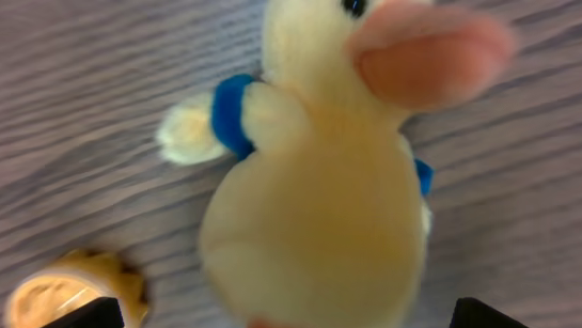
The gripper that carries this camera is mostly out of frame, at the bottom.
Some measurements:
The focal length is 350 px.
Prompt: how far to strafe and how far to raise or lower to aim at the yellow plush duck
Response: 9 mm right and 29 mm up, roughly.

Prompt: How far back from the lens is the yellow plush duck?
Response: 85 mm or so.

